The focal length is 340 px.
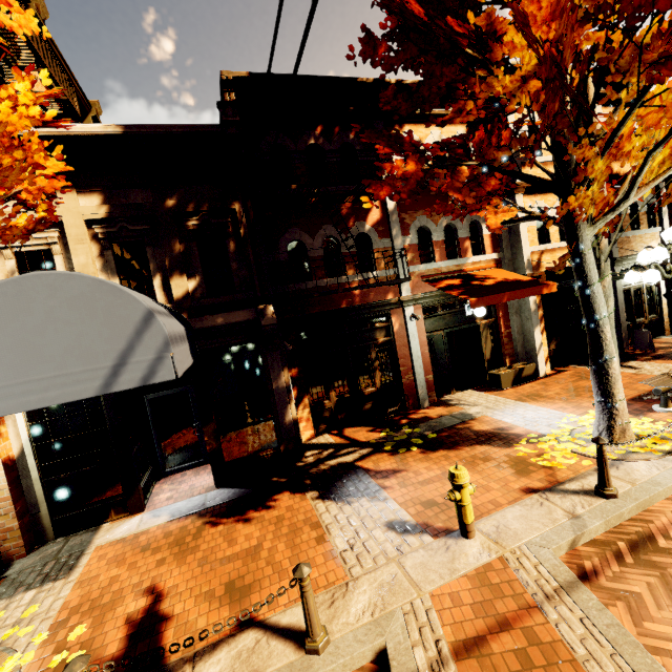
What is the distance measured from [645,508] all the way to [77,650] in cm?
753

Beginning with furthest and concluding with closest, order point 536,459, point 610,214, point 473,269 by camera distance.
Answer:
point 473,269, point 536,459, point 610,214

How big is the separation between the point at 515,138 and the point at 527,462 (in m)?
5.64

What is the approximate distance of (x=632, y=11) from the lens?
12.0ft

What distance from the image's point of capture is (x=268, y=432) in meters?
7.80

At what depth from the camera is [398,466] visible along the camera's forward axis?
6.91 meters

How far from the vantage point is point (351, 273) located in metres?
9.52

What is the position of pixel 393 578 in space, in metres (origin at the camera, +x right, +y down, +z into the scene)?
(0.71, 2.99, 4.14)

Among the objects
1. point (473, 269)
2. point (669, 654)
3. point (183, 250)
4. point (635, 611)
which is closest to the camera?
point (669, 654)

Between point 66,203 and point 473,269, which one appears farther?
point 473,269

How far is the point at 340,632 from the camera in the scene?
3570mm

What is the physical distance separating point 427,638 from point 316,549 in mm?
1983

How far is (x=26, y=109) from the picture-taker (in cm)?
316

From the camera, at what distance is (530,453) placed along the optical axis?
6.50m

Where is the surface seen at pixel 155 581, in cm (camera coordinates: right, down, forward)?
(-262, 357, 489)

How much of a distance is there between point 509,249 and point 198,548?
11.7 meters

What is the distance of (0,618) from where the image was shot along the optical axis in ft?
15.3

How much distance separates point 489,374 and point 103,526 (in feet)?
34.9

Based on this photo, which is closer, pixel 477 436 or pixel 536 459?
pixel 536 459

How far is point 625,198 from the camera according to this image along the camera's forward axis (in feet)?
17.4

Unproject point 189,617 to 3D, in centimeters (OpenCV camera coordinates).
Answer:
(-180, 347, 414)

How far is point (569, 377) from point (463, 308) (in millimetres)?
3866
